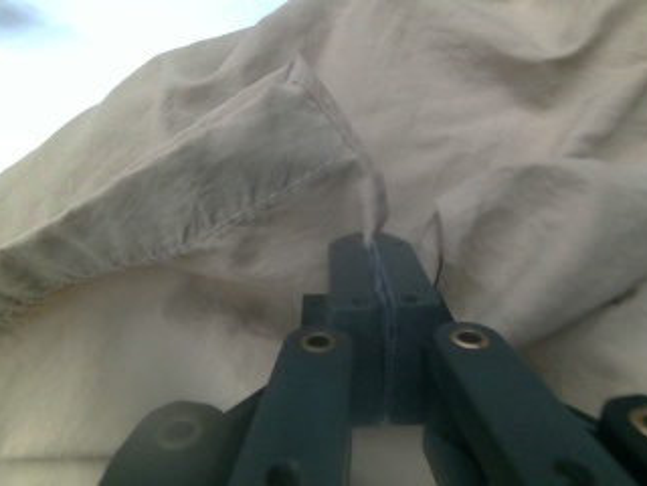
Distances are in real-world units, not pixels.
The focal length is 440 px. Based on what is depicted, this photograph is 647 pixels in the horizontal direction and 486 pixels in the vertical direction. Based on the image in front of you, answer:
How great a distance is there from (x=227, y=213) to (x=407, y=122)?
0.083 meters

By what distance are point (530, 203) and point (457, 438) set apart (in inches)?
3.53

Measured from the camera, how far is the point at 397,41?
19.4 cm

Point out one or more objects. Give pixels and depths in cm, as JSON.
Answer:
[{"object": "tan trousers", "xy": [526, 130], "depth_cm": 17.6}]

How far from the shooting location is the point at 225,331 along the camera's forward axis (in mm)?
160

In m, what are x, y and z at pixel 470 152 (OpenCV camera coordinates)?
(0.058, -0.036, 0.173)

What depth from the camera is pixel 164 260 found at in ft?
0.537

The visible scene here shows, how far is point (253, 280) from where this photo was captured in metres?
0.155

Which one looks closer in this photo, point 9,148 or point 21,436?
point 21,436

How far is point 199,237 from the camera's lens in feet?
0.513

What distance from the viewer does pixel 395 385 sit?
82 mm

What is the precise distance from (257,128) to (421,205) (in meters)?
0.067

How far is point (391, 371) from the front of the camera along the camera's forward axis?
82 mm

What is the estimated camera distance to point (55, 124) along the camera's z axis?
252 millimetres

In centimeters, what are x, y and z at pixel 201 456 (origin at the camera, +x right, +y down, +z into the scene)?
(-1.5, 2.6, 5.4)

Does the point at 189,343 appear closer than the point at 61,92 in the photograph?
Yes

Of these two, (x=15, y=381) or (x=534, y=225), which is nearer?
(x=534, y=225)

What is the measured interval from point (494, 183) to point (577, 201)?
2.5 centimetres
